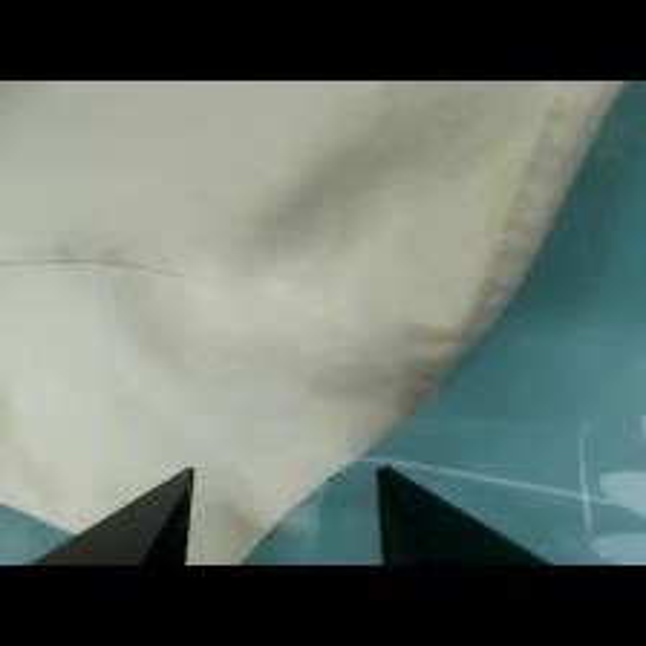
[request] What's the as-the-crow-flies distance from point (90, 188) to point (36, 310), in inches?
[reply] 2.1
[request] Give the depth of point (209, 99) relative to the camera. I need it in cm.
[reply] 14.7
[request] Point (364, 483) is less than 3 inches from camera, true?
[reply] nope
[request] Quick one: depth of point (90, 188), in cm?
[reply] 17.6
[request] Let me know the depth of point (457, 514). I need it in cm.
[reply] 15.8
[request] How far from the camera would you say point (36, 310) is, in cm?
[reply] 21.2
